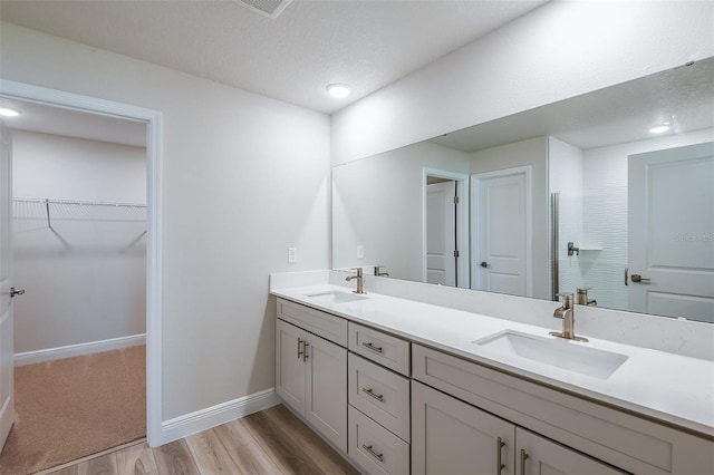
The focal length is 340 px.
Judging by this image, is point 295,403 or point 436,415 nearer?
point 436,415

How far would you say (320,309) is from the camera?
1968 millimetres

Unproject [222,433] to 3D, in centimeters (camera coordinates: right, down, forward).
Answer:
(-87, 127, 219)

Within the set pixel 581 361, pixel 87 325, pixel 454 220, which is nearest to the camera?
pixel 581 361

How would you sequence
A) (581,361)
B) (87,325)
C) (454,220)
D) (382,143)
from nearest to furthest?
(581,361) < (454,220) < (382,143) < (87,325)

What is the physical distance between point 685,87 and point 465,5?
0.91m

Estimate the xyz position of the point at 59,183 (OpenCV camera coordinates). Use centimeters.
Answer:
(-300, -55, 340)

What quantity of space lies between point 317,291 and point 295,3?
177 centimetres

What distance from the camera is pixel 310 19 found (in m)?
1.63

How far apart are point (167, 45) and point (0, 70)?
2.52 ft

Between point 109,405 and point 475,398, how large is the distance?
106 inches

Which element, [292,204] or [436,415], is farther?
[292,204]

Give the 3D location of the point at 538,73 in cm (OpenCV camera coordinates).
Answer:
(84, -76, 156)

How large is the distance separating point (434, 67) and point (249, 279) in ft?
6.07

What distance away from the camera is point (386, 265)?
2.42 meters

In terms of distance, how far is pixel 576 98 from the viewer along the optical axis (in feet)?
4.77

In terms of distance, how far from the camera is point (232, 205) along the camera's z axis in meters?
2.35

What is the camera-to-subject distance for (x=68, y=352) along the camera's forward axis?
135 inches

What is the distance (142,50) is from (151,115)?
0.34 meters

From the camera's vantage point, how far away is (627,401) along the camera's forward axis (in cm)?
87

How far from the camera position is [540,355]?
1420 mm

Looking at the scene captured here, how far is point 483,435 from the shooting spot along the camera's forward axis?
46.6 inches

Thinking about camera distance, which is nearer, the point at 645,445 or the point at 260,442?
the point at 645,445
